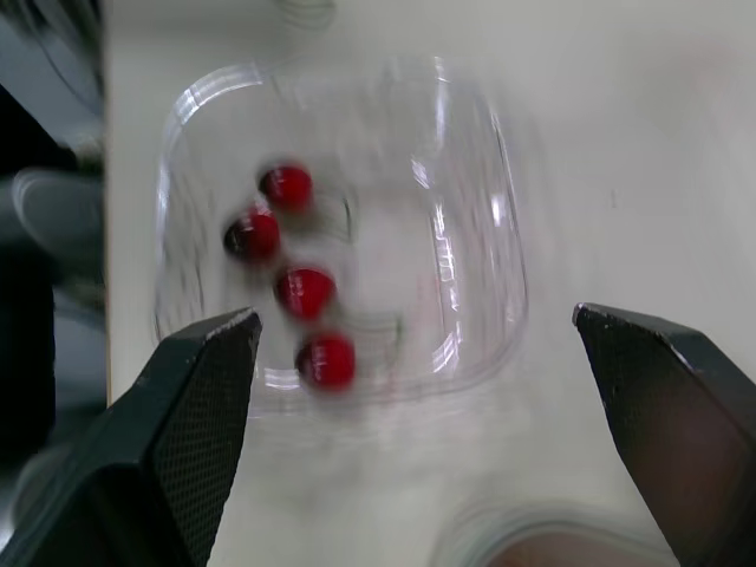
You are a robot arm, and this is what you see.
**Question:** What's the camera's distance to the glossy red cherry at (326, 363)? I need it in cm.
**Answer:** 22.0 cm

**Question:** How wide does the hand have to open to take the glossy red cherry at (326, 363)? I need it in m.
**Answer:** 0.029 m

